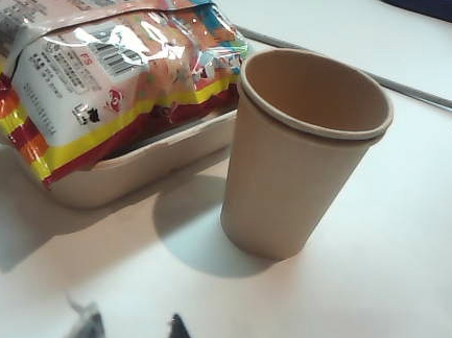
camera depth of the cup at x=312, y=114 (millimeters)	271
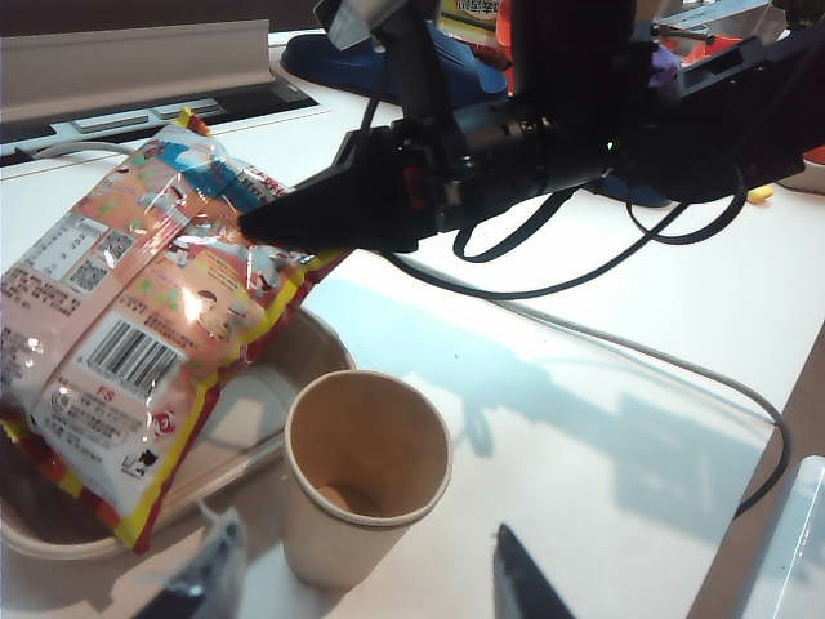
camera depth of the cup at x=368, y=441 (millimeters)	305
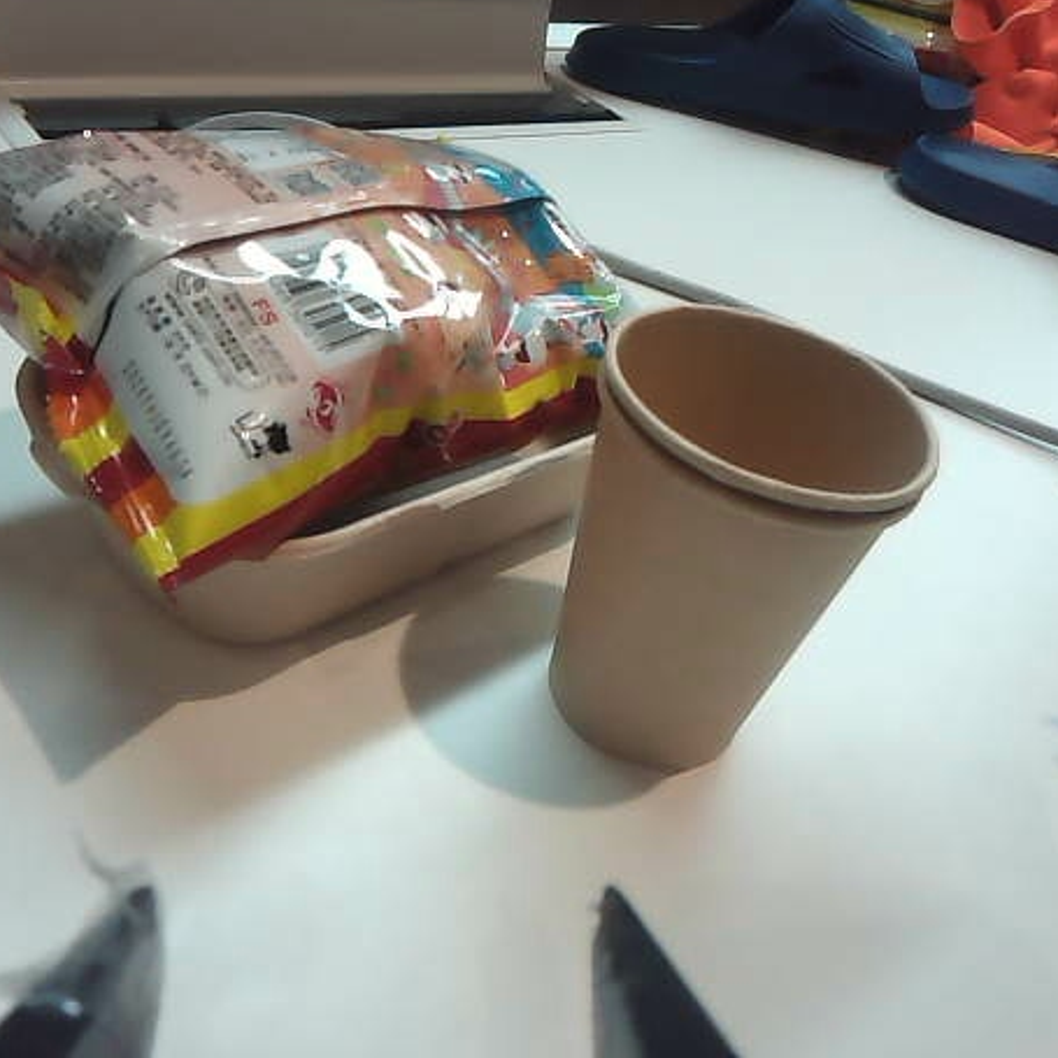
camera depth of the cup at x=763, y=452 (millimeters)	272
